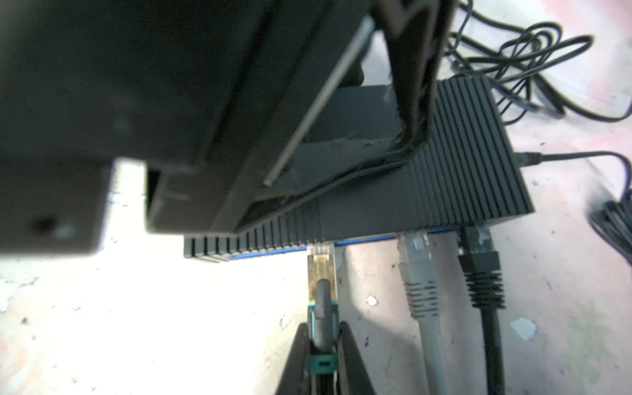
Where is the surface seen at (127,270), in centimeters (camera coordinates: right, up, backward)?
(-9.0, -2.7, -10.3)

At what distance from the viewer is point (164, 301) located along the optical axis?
0.100 meters

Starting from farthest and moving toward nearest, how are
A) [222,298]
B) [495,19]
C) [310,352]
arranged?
[495,19] → [222,298] → [310,352]

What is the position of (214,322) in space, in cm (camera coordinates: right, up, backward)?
(-4.8, -4.8, -9.9)

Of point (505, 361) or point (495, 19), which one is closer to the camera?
point (505, 361)

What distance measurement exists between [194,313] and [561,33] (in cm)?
26.4

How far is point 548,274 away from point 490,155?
0.071 meters

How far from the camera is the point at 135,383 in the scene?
0.301ft

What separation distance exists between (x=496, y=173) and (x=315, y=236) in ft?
0.265

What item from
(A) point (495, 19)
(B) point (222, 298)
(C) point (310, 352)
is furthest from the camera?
(A) point (495, 19)

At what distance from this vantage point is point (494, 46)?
153 mm

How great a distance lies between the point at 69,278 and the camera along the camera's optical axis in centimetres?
10.0

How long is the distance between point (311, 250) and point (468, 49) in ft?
0.546

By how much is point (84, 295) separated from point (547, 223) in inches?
9.14

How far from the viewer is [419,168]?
9.5cm

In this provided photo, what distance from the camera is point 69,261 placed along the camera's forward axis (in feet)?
0.336

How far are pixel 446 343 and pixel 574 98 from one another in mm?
172

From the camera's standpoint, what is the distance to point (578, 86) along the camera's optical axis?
149mm

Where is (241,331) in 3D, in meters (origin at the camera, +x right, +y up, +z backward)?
(-0.035, -0.052, -0.098)

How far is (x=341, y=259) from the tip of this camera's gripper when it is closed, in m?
0.032

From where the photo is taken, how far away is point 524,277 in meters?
0.113

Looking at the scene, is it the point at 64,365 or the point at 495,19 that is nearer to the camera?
the point at 64,365

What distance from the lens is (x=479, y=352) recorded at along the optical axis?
102 mm

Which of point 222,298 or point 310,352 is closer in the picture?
point 310,352

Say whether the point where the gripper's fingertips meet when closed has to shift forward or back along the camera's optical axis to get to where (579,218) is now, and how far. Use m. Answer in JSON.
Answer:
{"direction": "forward", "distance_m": 0.029}

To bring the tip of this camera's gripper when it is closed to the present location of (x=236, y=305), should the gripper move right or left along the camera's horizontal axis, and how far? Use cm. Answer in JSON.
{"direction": "left", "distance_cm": 3.7}

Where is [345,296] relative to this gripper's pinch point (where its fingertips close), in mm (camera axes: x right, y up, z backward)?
(12, 11, -10)
